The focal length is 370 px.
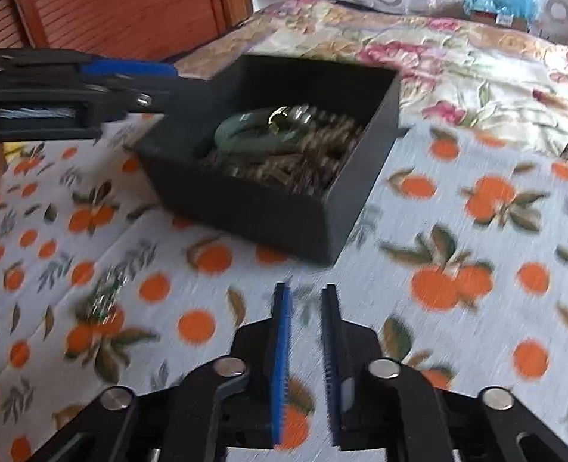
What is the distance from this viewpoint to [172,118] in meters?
0.22

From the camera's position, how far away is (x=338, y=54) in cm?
99.2

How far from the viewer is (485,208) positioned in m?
0.20

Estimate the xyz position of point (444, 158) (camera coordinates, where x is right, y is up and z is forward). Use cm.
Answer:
(11.1, 4.9, 23.3)

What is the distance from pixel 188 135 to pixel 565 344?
0.858 ft

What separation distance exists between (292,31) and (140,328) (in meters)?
1.17

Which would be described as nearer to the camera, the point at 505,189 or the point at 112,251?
the point at 505,189

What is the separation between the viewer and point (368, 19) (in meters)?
1.14

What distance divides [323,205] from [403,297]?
0.07 meters

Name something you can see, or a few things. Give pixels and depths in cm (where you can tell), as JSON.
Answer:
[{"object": "black open box", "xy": [272, 202], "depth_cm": 17.1}, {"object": "orange-print cloth", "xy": [546, 280], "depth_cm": 16.3}, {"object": "green bangle", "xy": [247, 132]}]

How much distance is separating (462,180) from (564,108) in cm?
80.0

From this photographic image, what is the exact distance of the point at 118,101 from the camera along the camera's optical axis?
13.3cm

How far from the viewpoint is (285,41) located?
106.6 centimetres

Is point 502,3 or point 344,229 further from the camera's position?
point 502,3

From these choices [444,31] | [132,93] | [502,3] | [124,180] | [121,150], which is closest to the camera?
[132,93]

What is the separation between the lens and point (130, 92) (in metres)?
0.14

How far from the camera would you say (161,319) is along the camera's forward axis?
19.2 cm

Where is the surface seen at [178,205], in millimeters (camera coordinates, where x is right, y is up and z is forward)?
(-67, 15, 227)
